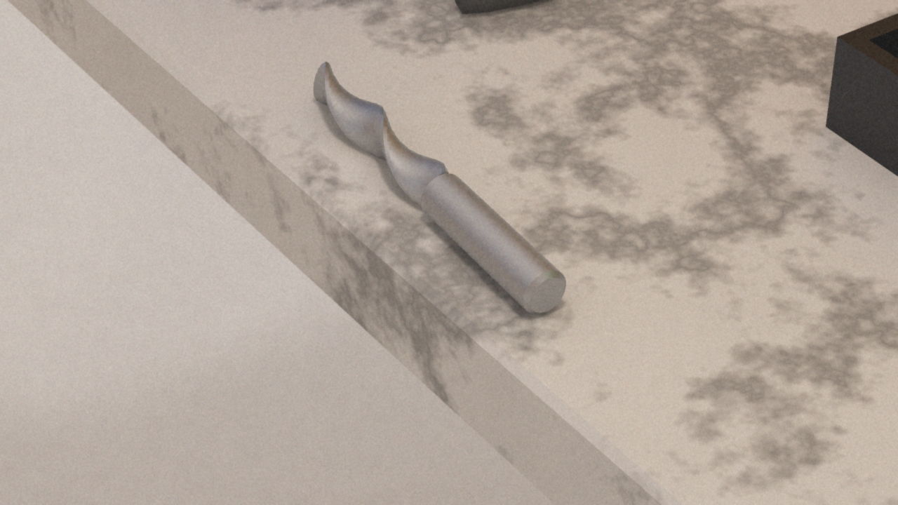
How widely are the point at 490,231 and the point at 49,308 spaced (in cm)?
113.0

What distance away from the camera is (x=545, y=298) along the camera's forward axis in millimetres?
487

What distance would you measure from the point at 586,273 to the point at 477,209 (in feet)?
0.093

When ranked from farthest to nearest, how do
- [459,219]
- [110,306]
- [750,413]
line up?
[110,306] > [459,219] > [750,413]

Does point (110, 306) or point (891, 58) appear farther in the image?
point (110, 306)

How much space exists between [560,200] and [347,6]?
102mm

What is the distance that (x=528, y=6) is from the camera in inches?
23.43

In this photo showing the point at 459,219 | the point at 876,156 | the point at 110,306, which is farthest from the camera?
the point at 110,306

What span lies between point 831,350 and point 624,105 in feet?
0.338

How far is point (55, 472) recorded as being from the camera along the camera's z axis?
57.13 inches

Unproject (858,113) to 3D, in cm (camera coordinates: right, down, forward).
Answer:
(9.8, -3.3, 53.8)

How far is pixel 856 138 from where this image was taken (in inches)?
21.32

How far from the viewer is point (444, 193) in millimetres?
508

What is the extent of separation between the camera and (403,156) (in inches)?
20.63

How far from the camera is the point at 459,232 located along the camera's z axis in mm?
502

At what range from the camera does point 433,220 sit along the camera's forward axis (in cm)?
51.2

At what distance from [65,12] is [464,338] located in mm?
187

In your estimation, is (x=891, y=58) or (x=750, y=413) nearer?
(x=750, y=413)

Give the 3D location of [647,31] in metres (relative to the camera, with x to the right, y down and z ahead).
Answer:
(0.052, -0.058, 0.585)

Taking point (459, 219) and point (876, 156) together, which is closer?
point (459, 219)

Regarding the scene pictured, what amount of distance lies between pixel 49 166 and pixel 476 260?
4.168ft

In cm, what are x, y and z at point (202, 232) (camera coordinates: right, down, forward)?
(-18.3, -1.5, 166.1)

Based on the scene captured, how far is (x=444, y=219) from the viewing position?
50.7cm
